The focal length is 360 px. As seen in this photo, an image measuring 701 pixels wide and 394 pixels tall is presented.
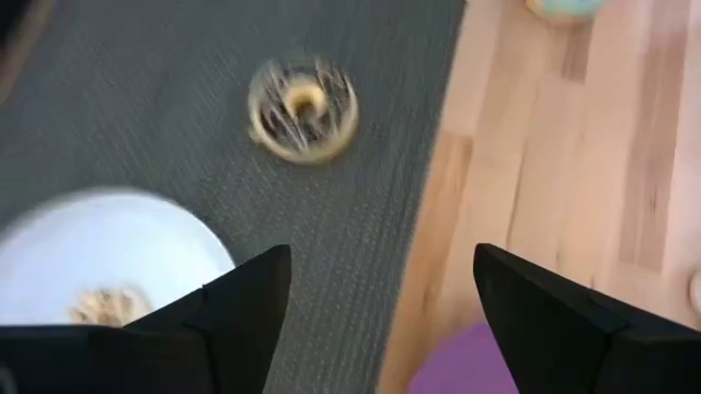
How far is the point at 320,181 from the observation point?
27.4cm

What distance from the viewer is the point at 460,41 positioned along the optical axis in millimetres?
296

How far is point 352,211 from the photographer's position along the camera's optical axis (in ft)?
0.893

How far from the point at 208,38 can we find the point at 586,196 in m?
0.331

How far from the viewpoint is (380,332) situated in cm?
26.2

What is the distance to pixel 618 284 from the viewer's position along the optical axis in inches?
10.82

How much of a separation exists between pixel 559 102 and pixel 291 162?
0.741 feet

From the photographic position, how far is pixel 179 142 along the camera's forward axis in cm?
27.3

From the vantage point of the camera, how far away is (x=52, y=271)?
0.250 meters

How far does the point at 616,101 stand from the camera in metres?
0.296

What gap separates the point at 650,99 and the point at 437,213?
0.211 metres

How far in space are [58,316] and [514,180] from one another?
0.352m

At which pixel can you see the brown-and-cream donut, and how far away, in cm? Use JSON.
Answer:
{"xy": [303, 106], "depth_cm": 25.5}

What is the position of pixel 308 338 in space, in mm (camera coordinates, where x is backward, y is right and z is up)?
(-258, -33, -100)

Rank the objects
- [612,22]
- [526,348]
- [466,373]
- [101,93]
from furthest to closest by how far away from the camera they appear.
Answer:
[612,22], [101,93], [466,373], [526,348]

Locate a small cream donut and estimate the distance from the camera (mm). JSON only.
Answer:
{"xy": [110, 304], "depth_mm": 233}

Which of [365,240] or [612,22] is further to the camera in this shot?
[612,22]

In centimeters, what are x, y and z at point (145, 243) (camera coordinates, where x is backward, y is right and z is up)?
(-25.2, -14.9, -3.0)
